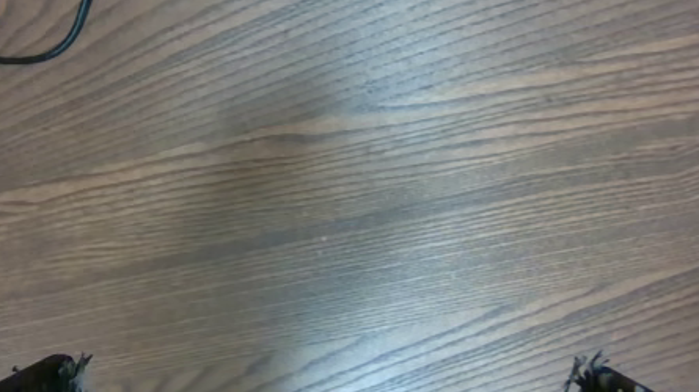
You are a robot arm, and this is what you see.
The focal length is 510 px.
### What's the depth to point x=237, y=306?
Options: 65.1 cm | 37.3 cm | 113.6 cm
37.3 cm

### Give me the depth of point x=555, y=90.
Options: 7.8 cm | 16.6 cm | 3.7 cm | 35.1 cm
35.1 cm

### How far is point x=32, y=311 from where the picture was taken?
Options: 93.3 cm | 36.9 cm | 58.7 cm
36.9 cm

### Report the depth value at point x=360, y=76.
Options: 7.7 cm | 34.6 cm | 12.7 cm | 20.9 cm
34.6 cm

